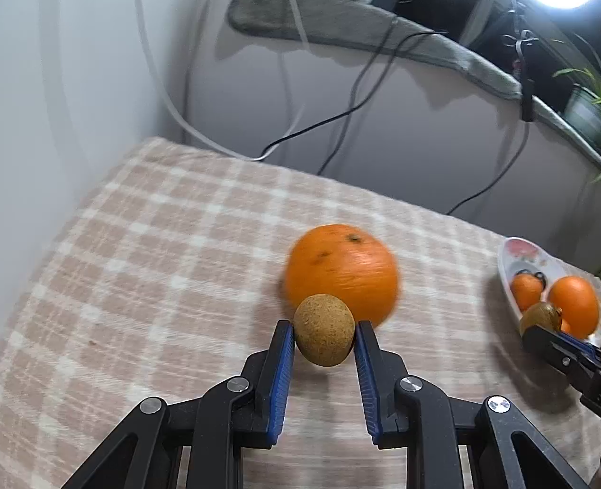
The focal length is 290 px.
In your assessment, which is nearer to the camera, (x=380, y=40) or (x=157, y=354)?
(x=157, y=354)

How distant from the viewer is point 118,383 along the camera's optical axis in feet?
0.405

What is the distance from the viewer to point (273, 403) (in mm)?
71

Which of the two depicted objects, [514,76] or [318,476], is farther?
[514,76]

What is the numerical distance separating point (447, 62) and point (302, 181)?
0.263 meters

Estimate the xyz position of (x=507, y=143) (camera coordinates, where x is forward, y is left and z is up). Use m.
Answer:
(0.379, -0.344, 0.177)

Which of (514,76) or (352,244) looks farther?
(514,76)

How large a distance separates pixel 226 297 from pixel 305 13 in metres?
0.346

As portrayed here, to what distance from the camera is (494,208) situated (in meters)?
0.480

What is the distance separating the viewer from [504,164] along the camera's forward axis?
40.9cm

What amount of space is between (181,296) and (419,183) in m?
0.425

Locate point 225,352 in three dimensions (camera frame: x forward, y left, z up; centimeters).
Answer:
(15.6, 4.4, -6.1)

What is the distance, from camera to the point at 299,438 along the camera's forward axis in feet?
0.428

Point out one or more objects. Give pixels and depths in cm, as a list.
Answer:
- small round tan-brown fruit (323,336): 10.8 cm
- pink-and-cream checked tablecloth (140,262): 18.1 cm

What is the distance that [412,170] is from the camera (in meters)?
0.447

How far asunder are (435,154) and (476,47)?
22.8 cm

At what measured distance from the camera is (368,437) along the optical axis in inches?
5.39

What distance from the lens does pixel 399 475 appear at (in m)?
0.121
